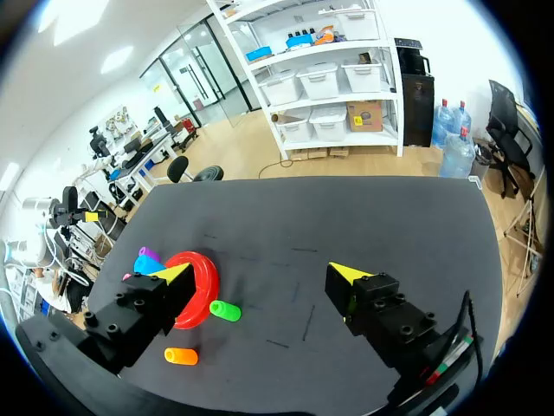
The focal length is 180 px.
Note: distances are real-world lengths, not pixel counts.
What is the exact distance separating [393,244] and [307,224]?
0.16 m

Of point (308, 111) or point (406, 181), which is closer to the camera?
point (406, 181)

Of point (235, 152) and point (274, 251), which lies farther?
point (235, 152)

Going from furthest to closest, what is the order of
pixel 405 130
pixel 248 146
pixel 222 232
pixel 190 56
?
pixel 190 56
pixel 248 146
pixel 405 130
pixel 222 232

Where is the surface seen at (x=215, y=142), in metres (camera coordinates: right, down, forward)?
(-0.841, -0.997, 2.854)

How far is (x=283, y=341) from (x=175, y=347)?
21.9 centimetres

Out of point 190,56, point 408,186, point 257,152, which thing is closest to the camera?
point 408,186

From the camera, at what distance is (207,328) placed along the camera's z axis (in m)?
0.25

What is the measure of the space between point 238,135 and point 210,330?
8.983 feet

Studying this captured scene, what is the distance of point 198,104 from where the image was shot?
347.6cm

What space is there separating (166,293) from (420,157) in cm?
179.8

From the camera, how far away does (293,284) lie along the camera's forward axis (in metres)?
0.26

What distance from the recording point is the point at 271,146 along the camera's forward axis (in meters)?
2.05

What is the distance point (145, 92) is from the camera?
3279 mm

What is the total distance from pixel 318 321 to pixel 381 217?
0.648ft

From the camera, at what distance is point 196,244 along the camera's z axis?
406 millimetres

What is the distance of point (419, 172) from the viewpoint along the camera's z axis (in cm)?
106.3

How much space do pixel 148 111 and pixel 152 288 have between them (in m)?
5.08

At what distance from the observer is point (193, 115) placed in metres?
3.62

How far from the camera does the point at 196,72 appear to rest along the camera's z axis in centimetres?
290.3

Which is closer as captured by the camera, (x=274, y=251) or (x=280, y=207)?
(x=274, y=251)

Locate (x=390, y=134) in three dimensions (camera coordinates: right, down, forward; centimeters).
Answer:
(103.7, -56.7, 119.7)

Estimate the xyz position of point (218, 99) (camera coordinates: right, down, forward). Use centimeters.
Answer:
(-98.6, -212.1, 324.2)
